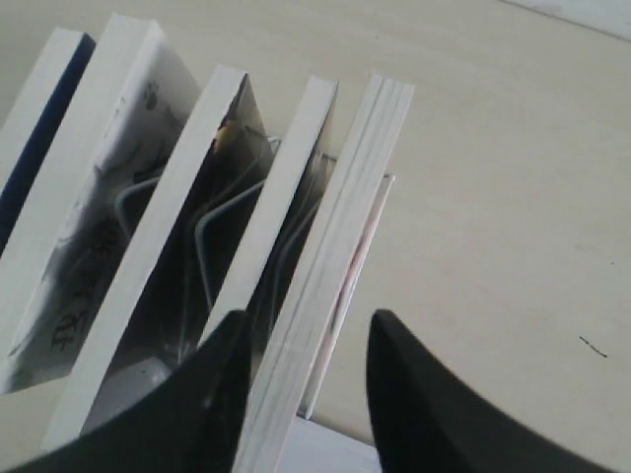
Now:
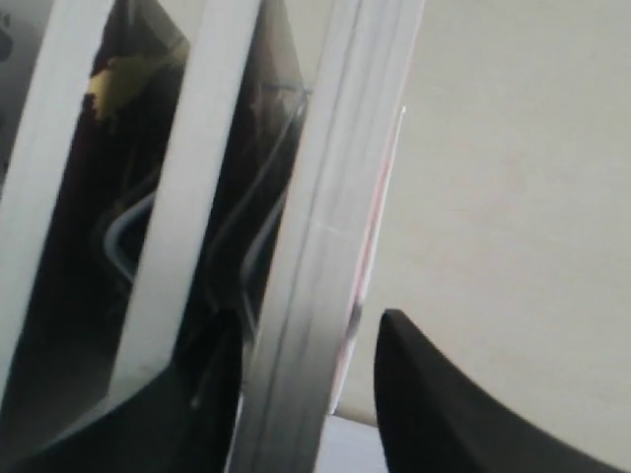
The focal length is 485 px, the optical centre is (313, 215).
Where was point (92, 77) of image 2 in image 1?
[218, 129]
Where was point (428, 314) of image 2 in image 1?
hidden
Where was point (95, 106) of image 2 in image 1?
[214, 146]
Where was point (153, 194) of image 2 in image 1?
[223, 206]
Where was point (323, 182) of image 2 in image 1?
[340, 207]
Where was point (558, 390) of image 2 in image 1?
hidden
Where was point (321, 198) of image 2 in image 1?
[338, 216]
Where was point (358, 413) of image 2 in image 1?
[325, 424]
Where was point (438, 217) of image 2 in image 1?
[413, 270]
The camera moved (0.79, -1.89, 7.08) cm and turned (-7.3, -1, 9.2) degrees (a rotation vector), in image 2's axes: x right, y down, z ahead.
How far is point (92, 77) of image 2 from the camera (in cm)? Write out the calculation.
Same point in image 1: (218, 129)
Lens distortion: small
With the camera's turn undone = (218, 129) rotated by (7.3, 1, -9.2) degrees = (206, 80)
Parallax in x = 206 − 92 = 114 px
Pixels from centre = 206 − 313 = -107 px
Depth = (focal length × move right − pixels from centre × move ahead) ÷ parallax = (485 × 0.79 − (-107) × 7.08) ÷ 114 = (383.15 − (-757.56)) ÷ 114 = 1140.71 ÷ 114 = 10.0 cm
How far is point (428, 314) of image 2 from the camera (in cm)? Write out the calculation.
Same point in image 1: hidden, so can't triangulate
Estimated depth ≈ 29.1 cm
